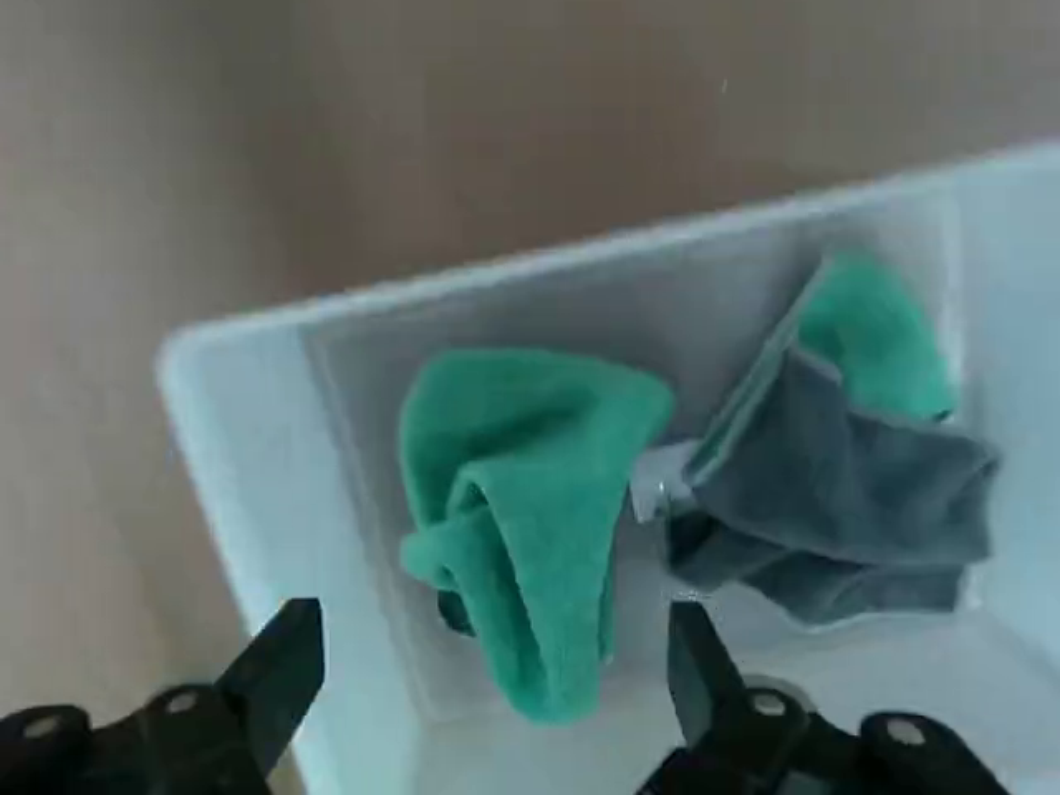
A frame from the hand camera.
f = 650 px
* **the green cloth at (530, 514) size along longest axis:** 123 millimetres
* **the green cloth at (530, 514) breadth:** 87 millimetres
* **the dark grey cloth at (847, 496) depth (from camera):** 261 millimetres
